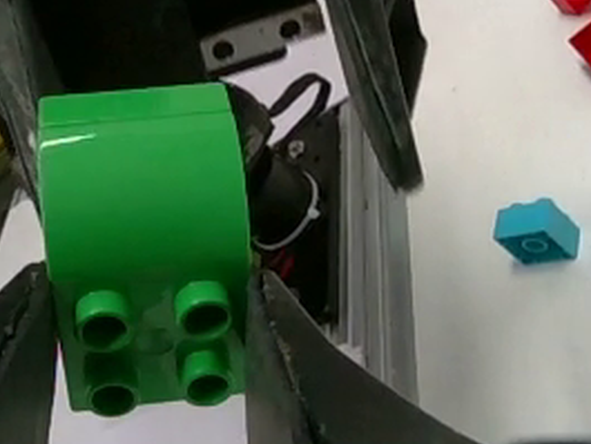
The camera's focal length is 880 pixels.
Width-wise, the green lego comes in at 3 centimetres.
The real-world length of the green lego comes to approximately 5 centimetres.
